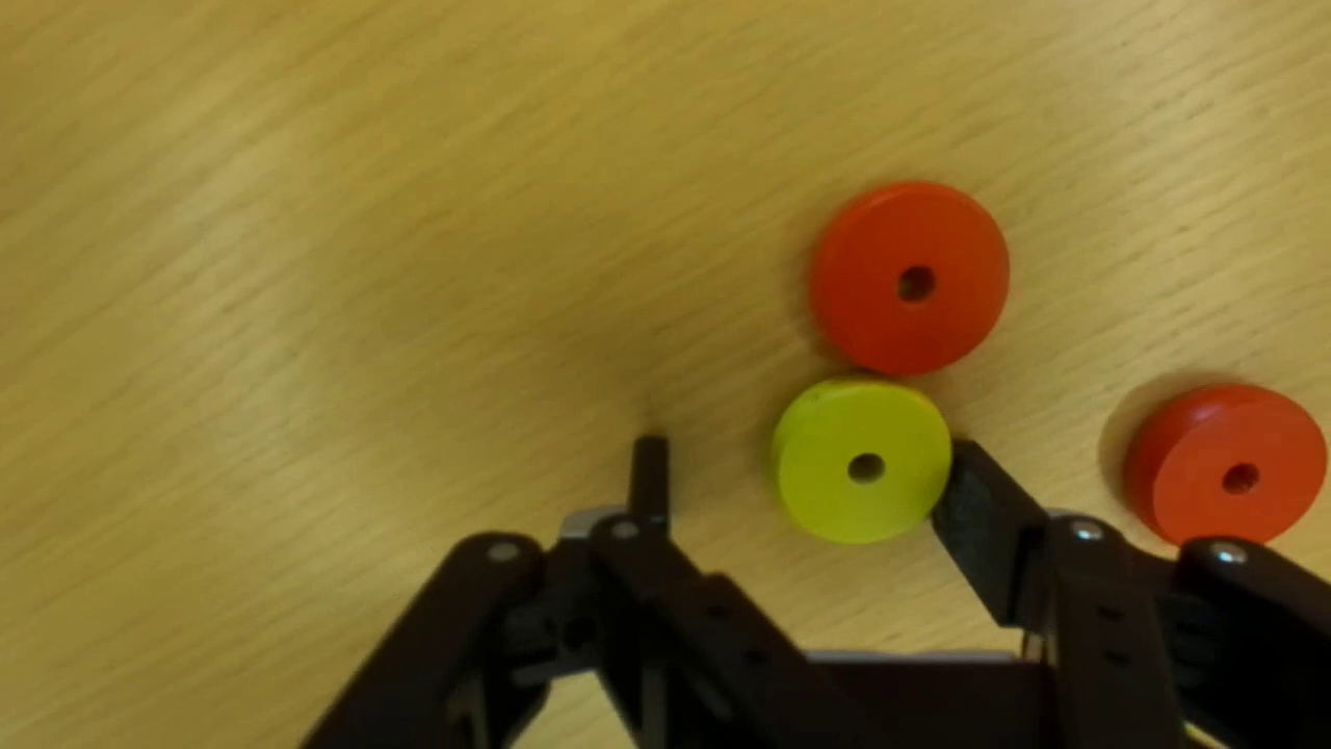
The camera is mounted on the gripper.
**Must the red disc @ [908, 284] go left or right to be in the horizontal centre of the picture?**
left

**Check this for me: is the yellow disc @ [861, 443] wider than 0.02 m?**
yes

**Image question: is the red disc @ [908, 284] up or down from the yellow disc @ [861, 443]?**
up

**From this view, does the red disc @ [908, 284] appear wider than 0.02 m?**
yes

